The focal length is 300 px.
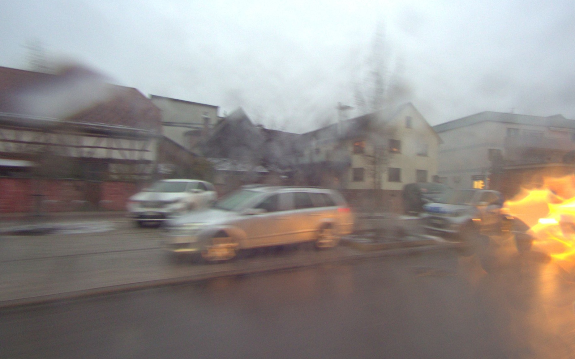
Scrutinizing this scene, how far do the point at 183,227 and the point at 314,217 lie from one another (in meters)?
2.90

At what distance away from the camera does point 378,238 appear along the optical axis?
8142mm

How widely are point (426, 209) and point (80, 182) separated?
63.6 feet

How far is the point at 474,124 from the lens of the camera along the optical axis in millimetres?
36655

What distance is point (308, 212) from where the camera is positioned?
7.14 metres

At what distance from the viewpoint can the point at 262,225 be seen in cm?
643

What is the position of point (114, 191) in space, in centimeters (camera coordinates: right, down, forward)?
(-1072, 71, 1906)

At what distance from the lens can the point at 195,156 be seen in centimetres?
2801

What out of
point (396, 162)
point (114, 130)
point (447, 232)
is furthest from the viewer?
point (396, 162)

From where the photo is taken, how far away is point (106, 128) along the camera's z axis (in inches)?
964

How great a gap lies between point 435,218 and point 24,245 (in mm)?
11159

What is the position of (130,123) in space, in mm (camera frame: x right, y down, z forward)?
(-13291, -4591, 26011)

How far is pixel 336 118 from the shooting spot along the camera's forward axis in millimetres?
9094

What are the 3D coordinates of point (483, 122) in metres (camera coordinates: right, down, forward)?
(23.08, -6.45, 35.57)

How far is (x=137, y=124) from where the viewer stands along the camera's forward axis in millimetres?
26138

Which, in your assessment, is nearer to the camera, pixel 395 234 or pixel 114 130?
pixel 395 234

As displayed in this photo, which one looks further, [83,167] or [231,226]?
[83,167]

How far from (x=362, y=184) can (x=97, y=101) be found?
25.0 m

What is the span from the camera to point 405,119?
3091cm

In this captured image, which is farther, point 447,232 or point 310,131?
point 310,131

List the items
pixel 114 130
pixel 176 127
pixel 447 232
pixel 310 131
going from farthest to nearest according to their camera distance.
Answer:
1. pixel 310 131
2. pixel 176 127
3. pixel 114 130
4. pixel 447 232

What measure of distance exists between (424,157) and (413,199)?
79.8ft

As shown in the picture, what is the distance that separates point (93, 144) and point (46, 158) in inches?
667
